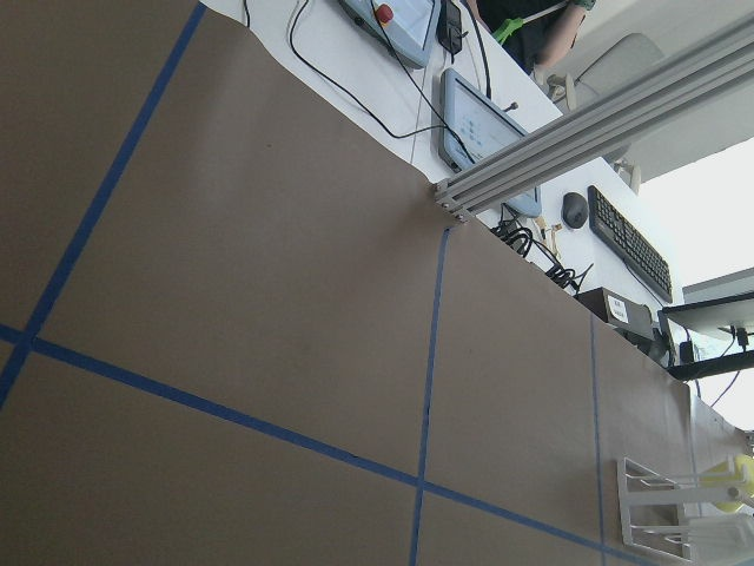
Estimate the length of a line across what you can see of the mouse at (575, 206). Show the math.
Real size ≈ 8.8 cm
Edge pixels: (575, 192), (575, 228)
Apparent size = 228 − 192 = 36 px
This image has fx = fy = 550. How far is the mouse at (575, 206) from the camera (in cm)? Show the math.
Distance from the camera = focal length × real size / apparent size = 550 × 8.8 / 36 = 134.4 cm
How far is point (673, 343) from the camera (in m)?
1.413
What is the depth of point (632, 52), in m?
1.931
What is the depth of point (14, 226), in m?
0.396
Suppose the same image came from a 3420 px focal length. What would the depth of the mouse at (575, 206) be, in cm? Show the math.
Distance from the camera = focal length × real size / apparent size = 3420 × 8.8 / 36 = 836.0 cm
